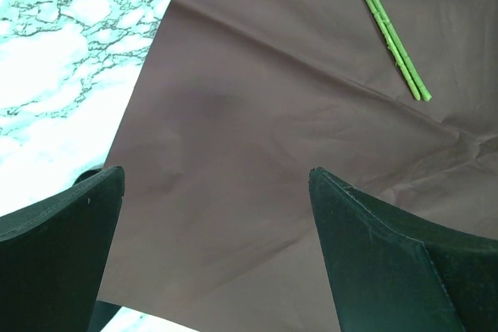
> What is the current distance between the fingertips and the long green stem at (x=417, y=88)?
27.4 centimeters
